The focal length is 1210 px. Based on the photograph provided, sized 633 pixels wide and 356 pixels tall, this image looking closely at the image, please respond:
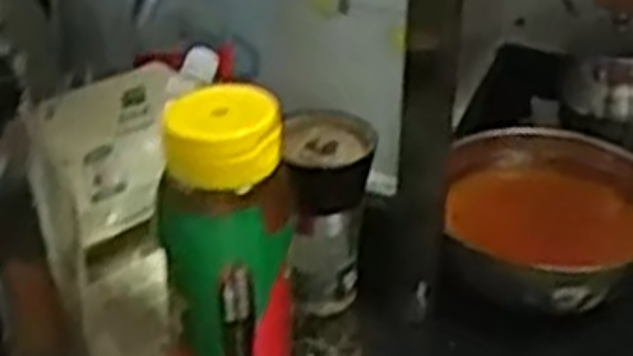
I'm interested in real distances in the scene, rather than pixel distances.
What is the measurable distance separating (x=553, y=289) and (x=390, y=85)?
0.592ft

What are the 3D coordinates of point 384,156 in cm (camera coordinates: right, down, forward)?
(4.8, -1.5, 85.9)

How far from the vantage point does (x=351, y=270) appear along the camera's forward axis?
0.70 metres

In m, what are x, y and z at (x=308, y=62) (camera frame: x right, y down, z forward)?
(-0.006, -0.080, 0.846)

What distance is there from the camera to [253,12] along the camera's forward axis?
830 millimetres

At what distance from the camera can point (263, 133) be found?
1.844 feet

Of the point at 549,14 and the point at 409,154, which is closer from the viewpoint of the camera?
the point at 409,154

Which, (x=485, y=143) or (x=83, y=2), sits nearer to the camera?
(x=83, y=2)

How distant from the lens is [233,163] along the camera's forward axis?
1.818 feet

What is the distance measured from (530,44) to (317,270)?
0.45 m

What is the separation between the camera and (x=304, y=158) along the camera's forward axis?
65.7cm

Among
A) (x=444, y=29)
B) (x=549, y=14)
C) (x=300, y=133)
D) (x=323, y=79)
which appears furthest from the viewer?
(x=549, y=14)

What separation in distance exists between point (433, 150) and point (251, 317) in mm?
268

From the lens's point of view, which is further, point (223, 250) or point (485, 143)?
point (485, 143)

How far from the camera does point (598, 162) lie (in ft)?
2.90

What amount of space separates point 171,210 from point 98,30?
0.750ft

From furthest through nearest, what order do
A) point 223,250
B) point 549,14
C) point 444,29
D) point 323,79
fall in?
1. point 549,14
2. point 323,79
3. point 444,29
4. point 223,250

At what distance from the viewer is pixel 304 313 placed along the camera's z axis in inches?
27.79

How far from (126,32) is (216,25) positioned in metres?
0.07

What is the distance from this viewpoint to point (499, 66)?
1.06 metres

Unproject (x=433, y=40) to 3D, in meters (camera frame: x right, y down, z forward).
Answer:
(0.073, -0.086, 0.755)

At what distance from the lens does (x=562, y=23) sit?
1.03 meters

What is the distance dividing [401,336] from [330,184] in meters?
0.18
